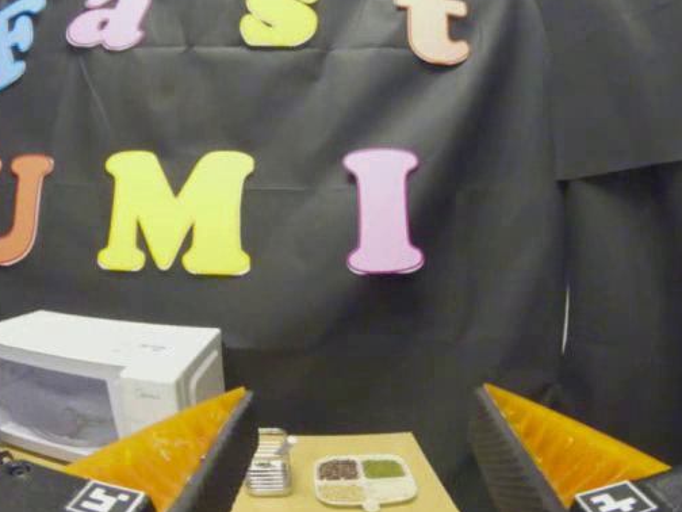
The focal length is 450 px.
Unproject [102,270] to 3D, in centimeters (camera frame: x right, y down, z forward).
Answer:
(-53.4, 4.5, 87.0)

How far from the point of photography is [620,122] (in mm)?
729

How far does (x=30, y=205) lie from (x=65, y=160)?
0.151m

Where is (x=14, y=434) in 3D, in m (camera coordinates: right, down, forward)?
(-0.573, 0.371, 0.540)

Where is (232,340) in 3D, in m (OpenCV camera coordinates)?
(-0.232, 0.207, 0.893)

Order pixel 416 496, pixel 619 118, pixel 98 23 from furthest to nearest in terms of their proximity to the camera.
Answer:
1. pixel 98 23
2. pixel 619 118
3. pixel 416 496

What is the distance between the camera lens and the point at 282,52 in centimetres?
91.1

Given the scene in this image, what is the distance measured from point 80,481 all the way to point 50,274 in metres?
0.985

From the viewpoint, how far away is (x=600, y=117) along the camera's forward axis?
787 mm

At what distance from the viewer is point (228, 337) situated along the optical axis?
89.3 centimetres

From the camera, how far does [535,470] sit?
90 millimetres

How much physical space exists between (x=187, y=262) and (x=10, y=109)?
0.673 meters

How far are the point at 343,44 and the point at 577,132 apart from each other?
0.608m

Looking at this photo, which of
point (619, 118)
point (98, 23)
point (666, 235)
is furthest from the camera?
point (98, 23)

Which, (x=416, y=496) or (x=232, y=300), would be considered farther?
(x=232, y=300)

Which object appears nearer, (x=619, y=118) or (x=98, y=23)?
(x=619, y=118)

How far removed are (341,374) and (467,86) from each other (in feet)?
2.645

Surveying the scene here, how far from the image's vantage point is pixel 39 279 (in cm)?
84.0

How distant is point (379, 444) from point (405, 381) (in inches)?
8.04

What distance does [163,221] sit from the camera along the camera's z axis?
2.920 ft

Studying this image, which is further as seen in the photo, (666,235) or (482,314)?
(482,314)

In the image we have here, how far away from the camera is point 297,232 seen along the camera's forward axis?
0.916 meters

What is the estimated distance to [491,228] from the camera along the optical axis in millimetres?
954
